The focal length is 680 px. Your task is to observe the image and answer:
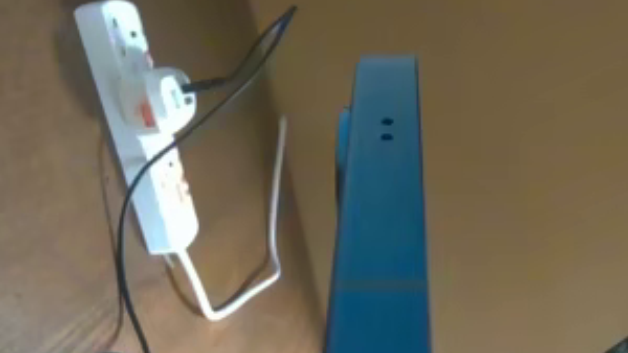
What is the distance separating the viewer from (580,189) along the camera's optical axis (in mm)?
850

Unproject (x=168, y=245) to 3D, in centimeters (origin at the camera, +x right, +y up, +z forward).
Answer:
(-12.0, -5.9, 58.8)

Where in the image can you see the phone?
[377,339]

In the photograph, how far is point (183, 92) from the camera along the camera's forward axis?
1.852ft

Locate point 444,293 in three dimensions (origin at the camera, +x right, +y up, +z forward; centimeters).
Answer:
(18.7, -16.7, 94.5)

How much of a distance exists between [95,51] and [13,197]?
0.491ft

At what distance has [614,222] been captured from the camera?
2.780 feet

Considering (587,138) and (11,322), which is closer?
(11,322)

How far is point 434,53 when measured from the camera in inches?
34.09

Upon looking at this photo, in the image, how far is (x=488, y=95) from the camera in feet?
2.811

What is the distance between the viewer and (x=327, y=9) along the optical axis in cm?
89.4

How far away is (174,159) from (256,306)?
25.0 centimetres

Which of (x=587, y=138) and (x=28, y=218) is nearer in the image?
(x=28, y=218)

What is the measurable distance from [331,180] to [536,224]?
0.287 meters

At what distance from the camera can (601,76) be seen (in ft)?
2.661

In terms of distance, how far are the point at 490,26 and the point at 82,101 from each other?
1.659 feet

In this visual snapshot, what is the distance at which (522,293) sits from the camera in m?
0.910

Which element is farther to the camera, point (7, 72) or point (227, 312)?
point (227, 312)
